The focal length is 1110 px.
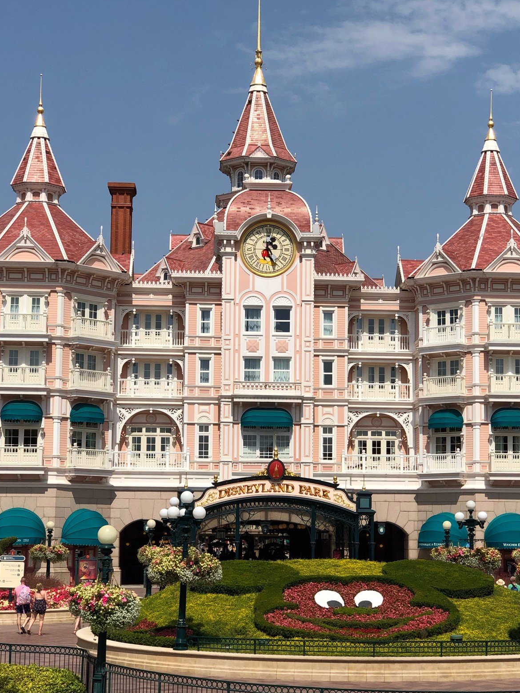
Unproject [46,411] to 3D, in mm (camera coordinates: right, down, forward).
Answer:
(-10825, 3311, 56784)

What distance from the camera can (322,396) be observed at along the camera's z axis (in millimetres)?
60217

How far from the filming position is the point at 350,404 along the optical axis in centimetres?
6049

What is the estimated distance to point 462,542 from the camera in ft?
167

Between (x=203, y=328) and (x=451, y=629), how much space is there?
3143 centimetres

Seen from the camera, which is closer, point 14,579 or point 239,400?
point 14,579

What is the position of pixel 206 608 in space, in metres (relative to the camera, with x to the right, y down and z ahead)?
(-1.63, 7.93, 33.57)

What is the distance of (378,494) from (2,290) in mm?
22170

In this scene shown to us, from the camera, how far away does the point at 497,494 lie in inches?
2220

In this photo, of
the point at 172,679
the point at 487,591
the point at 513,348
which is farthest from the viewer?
the point at 513,348

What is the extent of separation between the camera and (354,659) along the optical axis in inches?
1123

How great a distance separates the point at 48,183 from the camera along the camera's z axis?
205 ft

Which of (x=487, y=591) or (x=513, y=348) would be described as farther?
(x=513, y=348)

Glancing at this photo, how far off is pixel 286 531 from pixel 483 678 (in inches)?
1163

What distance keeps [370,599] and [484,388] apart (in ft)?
82.6

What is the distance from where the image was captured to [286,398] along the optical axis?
58316mm

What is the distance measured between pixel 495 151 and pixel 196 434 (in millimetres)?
23817

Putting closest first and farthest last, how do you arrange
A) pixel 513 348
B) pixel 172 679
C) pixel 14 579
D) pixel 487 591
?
1. pixel 172 679
2. pixel 487 591
3. pixel 14 579
4. pixel 513 348

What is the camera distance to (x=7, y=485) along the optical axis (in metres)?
55.5

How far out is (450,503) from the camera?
57.3 metres

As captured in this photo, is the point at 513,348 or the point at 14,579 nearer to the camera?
the point at 14,579

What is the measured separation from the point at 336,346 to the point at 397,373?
4.09 metres

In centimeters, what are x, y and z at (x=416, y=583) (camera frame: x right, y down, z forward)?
(495, 753, 3508)
